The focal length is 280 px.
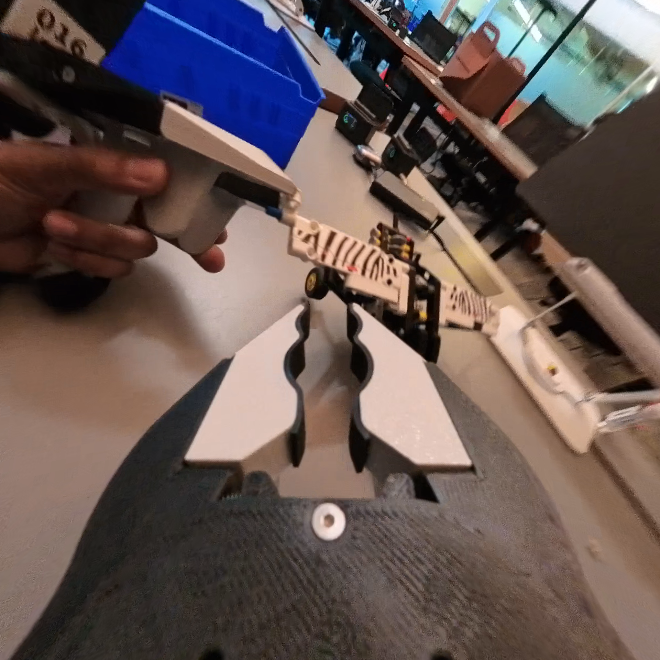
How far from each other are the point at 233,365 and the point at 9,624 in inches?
5.59

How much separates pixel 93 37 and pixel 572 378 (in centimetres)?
69.1

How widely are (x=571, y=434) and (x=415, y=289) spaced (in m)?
0.364

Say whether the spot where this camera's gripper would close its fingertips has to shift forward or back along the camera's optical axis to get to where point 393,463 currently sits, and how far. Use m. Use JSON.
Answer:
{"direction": "back", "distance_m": 0.085}

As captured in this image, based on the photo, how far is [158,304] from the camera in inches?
8.13

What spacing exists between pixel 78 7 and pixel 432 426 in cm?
26.9

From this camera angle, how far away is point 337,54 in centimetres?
251.2

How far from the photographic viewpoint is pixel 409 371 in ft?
0.294

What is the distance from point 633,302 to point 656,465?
1.250ft

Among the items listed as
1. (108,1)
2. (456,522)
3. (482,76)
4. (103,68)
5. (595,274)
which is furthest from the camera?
(482,76)

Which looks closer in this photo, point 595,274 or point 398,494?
point 398,494

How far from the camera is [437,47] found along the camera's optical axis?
2396mm

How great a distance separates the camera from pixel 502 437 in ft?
0.229

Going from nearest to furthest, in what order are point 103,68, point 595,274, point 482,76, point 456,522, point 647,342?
point 456,522, point 103,68, point 647,342, point 595,274, point 482,76

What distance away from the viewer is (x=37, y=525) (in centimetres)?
12.6

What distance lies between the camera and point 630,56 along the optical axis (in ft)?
12.717

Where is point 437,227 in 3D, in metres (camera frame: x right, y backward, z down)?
(0.205, -0.531, -0.197)

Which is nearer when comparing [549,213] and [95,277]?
[95,277]

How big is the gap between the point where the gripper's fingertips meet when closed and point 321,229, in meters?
0.045

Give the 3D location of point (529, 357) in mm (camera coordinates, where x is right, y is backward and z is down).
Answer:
(314, -437, 43)

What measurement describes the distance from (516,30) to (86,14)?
7216 millimetres

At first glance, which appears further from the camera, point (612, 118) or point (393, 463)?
point (612, 118)

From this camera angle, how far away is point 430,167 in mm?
3429

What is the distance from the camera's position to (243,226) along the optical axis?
0.295 meters

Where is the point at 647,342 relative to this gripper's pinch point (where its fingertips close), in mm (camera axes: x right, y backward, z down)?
(330, -136, 27)

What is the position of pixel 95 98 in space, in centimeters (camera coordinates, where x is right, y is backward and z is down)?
(-10.1, -11.9, -10.0)

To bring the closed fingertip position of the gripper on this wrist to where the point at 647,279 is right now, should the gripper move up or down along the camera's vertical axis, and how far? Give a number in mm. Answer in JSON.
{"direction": "up", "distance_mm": 41}
